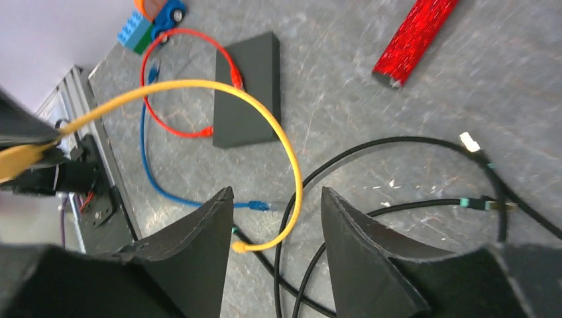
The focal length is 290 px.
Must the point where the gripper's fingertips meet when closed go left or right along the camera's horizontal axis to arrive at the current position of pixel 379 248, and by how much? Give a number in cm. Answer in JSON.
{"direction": "right", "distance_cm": 2.6}

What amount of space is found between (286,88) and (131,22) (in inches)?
12.94

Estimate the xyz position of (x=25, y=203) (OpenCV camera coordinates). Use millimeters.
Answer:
(-590, 100, 658)

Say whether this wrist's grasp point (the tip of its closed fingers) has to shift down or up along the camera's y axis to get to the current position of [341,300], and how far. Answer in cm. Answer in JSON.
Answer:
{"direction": "down", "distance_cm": 3.1}

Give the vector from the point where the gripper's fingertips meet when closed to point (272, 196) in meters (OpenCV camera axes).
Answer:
(-0.009, 0.032, 0.237)

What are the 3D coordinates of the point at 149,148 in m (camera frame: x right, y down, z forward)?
(-0.234, -0.020, 0.513)

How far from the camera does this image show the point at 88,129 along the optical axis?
1.962 ft

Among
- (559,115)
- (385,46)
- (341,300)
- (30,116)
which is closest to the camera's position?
(341,300)

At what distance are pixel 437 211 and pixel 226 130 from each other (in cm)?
28.2

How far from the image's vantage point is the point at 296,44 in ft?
1.36

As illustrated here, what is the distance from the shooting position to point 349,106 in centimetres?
36.3

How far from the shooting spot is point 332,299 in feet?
1.07

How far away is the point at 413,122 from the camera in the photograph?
1.067 ft

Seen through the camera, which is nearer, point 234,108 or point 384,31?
point 384,31

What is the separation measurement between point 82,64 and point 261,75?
21.74 inches

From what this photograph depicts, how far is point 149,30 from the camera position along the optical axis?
0.52 m

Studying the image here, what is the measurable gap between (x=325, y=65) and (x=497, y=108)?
0.665 feet

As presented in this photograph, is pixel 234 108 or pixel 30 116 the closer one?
pixel 30 116

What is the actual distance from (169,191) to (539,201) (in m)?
0.47

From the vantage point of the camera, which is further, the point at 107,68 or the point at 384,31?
the point at 107,68

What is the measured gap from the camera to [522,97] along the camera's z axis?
284 millimetres

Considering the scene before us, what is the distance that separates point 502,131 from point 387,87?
126mm

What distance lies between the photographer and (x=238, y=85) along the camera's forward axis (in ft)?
1.32

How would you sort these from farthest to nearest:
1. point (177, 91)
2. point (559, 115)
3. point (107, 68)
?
point (107, 68) → point (177, 91) → point (559, 115)

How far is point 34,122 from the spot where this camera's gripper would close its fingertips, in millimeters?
159

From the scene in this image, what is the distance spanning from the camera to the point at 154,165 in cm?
49.9

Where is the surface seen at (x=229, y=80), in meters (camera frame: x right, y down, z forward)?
(-0.074, -0.118, 0.425)
